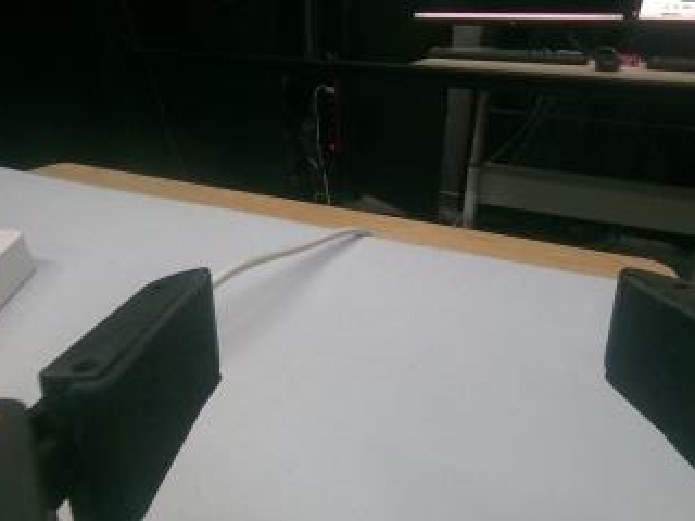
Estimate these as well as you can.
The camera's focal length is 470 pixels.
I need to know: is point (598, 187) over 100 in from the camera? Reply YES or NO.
NO.
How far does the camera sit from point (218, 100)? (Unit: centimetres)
159.0
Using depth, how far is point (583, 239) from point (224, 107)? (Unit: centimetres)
151.1
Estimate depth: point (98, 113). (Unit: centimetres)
140.0
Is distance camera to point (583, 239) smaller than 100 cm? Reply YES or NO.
NO.
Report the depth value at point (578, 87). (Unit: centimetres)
98.1
